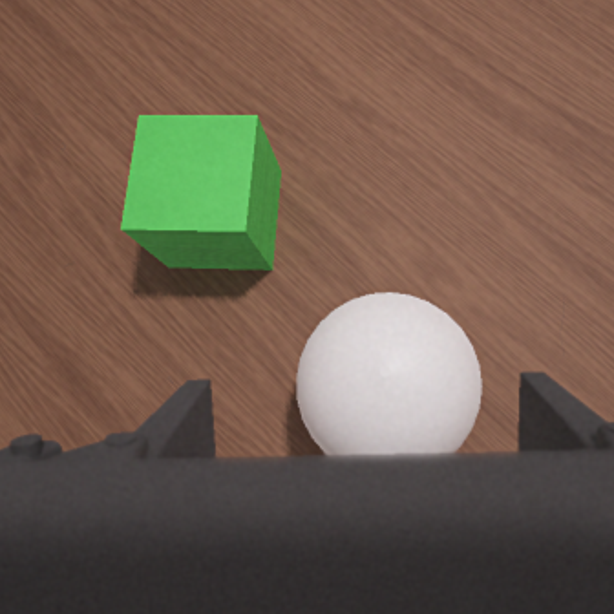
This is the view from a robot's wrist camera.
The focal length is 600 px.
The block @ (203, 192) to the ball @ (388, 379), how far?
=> 10.3 centimeters.
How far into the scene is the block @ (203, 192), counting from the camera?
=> 23.2 centimeters.
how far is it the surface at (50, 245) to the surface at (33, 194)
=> 2.9 centimeters.
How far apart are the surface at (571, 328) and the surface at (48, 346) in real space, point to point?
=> 23.0 centimeters.
